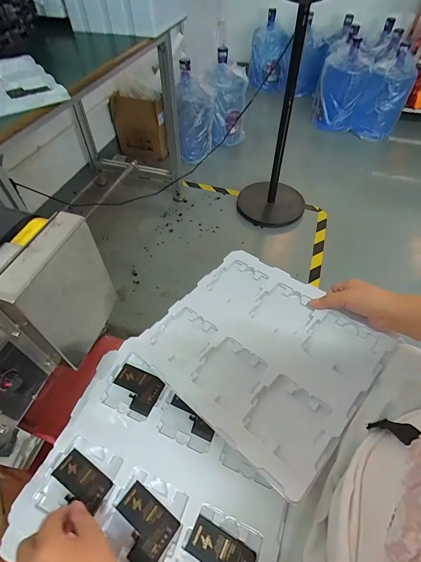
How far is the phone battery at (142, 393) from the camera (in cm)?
47.8
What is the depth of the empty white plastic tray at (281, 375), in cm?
47.1
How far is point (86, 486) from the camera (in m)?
0.399
